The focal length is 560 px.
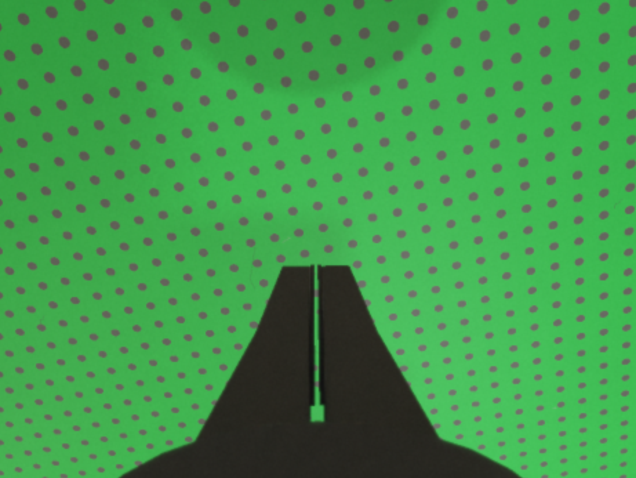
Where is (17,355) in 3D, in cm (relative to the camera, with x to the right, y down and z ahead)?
(-13.7, 5.3, 26.0)

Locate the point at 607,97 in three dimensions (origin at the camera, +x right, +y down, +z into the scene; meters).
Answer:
(0.106, -0.052, 0.204)

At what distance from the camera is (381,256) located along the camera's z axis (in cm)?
23.7

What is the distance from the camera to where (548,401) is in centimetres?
27.9

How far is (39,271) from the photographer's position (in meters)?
0.238

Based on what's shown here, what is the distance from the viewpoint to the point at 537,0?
187 millimetres

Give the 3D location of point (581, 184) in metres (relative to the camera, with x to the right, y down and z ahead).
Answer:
(0.104, -0.022, 0.222)

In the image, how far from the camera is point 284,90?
0.201 meters

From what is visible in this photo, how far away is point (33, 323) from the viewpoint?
0.251 meters

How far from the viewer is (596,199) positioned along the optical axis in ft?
0.738

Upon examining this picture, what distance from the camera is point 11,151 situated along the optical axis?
0.212 metres

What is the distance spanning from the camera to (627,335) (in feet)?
0.850

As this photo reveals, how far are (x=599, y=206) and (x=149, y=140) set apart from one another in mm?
179
